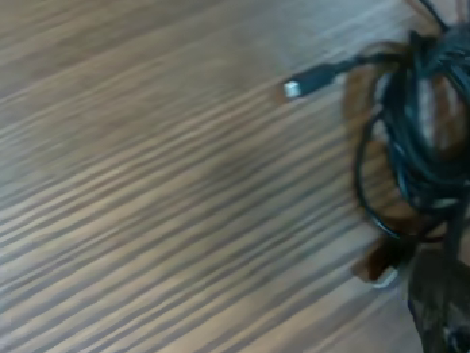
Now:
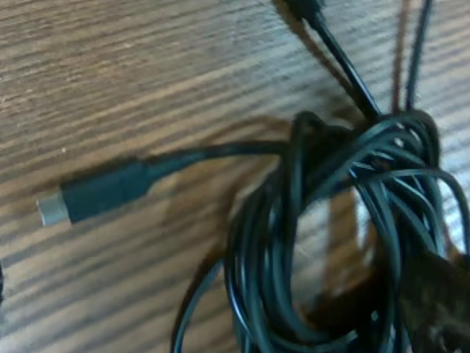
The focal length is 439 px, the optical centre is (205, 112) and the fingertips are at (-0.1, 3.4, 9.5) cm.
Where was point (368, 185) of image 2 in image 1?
[455, 72]
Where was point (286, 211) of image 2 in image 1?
[414, 76]
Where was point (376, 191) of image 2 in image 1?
[460, 74]
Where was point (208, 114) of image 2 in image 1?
[355, 41]
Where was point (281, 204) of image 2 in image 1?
[411, 73]
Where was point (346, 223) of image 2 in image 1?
[443, 102]
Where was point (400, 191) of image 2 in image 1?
out of view
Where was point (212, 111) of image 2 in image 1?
[357, 39]
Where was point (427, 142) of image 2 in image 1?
out of view
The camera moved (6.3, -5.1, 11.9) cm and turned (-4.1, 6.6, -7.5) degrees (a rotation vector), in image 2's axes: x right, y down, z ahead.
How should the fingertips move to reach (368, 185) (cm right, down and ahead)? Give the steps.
Match in image 1: (455, 72)
Lens distortion: small
Without the rotation = (455, 72) rotated by (4.1, -6.6, 7.5) degrees = (398, 72)
Shift in y = 72 − 185 = -113 px
Pixels from centre = 72 − 112 = -40 px
Depth = (focal length × move down − pixels from centre × move ahead) ÷ shift = (439 × (-5.1) − (-40) × 11.9) ÷ (-113) = (-2238.9 − (-476)) ÷ (-113) = -1762.9 ÷ (-113) = 15.6 cm
Right of the camera = (x − centre x) × depth ÷ focal length = (368 − 205) × 15.6 ÷ 439 = 5.8 cm
Down from the camera = (y − centre y) × depth ÷ focal length = (185 − 112) × 15.6 ÷ 439 = 2.6 cm
Offset = (right, down, depth) − fingertips = (5.8, 2.6, 15.6) − (-0.1, 3.4, 9.5) = (5.9, -0.8, 6.1) cm
Would the fingertips close on that exact spot? no
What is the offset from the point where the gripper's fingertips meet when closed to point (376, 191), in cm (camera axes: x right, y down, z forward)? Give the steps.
Match in image 1: (460, 74)
Lens distortion: small
Without the rotation = (460, 74) rotated by (4.1, -6.6, 7.5) degrees = (402, 74)
Shift in y = 74 − 191 = -117 px
Pixels from centre = 74 − 112 = -38 px
Depth = (focal length × move down − pixels from centre × move ahead) ÷ shift = (439 × (-5.1) − (-38) × 11.9) ÷ (-117) = (-2238.9 − (-452.2)) ÷ (-117) = -1786.7 ÷ (-117) = 15.3 cm
Right of the camera = (x − centre x) × depth ÷ focal length = (376 − 205) × 15.3 ÷ 439 = 6.0 cm
Down from the camera = (y − centre y) × depth ÷ focal length = (191 − 112) × 15.3 ÷ 439 = 2.8 cm
Offset = (right, down, depth) − fingertips = (6.0, 2.8, 15.3) − (-0.1, 3.4, 9.5) = (6.1, -0.6, 5.8) cm
Would the fingertips close on that exact spot? no
